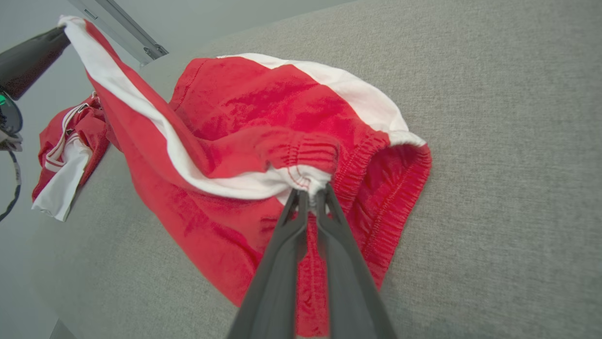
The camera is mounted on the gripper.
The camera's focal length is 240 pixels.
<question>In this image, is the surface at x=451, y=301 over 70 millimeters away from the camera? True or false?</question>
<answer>True</answer>
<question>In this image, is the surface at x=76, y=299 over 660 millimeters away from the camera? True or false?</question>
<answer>False</answer>
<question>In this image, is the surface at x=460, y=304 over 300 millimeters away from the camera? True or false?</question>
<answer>False</answer>
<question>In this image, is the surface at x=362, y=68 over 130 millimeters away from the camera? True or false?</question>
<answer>True</answer>
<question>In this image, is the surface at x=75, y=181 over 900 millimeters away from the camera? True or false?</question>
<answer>False</answer>
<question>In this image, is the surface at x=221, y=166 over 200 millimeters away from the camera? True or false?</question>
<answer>False</answer>
